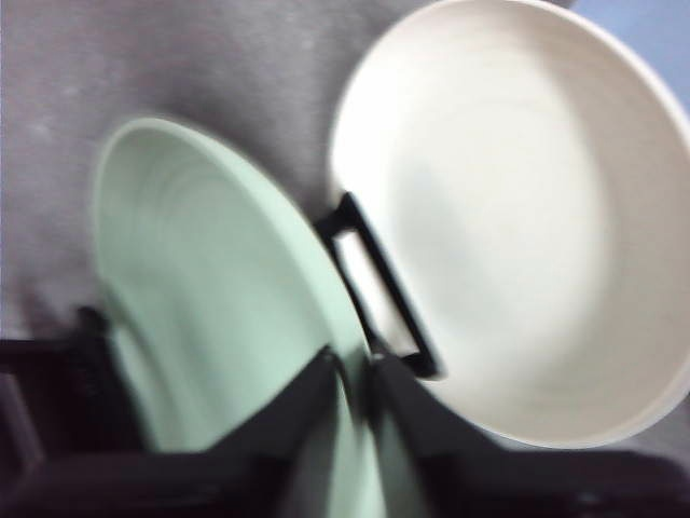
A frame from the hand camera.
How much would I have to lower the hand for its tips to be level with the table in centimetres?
18.4

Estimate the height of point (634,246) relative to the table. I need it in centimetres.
16.1

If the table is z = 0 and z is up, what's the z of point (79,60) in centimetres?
0.0

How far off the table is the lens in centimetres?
31.9

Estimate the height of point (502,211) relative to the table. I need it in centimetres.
10.8

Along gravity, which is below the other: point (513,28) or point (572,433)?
point (572,433)

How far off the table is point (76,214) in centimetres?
0.0

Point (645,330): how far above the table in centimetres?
15.4

